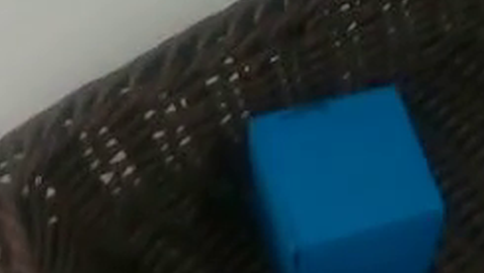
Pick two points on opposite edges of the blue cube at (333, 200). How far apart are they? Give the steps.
True size ≈ 5.4 cm
Opposite edges: (262, 222), (428, 172)
Size in pixels = √((428 − 262)² + (222 − 172)²) = 173 px
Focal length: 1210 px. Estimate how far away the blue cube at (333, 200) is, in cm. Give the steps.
Distance = focal length × true size / size in pixels = 1210 × 5.4 / 173 = 37.8 cm
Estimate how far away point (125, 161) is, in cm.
38.7
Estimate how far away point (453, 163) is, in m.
0.440
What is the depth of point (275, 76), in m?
0.407
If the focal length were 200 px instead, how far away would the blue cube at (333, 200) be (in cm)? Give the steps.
Distance = focal length × true size / size in pixels = 200 × 5.4 / 173 = 6.2 cm
